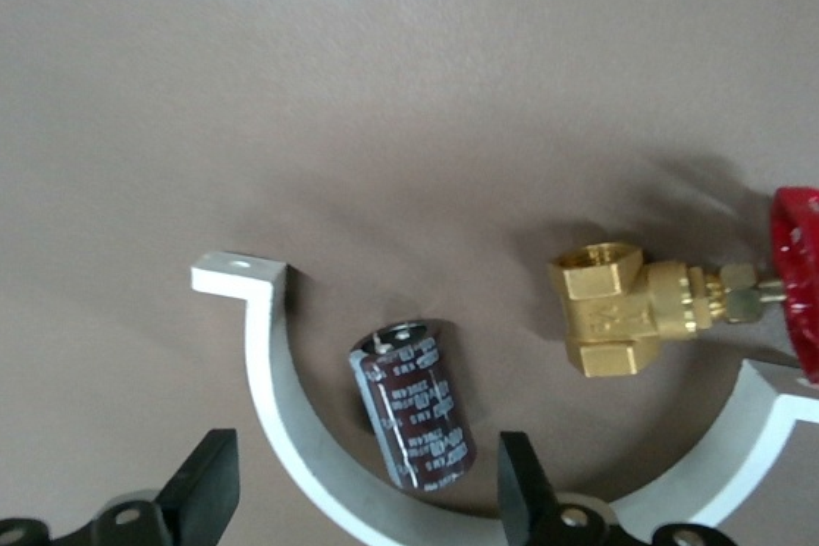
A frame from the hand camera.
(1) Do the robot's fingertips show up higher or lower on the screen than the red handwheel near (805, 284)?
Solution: In the image, the robot's fingertips appear lower than the red handwheel near (805, 284).
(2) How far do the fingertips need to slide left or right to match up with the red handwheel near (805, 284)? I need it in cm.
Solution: Maybe 11.0 centimeters right.
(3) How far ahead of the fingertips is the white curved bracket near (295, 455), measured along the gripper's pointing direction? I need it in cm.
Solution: Looks like 2.0 centimeters.
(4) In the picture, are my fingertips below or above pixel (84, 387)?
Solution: The fingertips appear below pixel (84, 387) in the picture.
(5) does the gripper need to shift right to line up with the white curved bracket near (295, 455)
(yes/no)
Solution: no
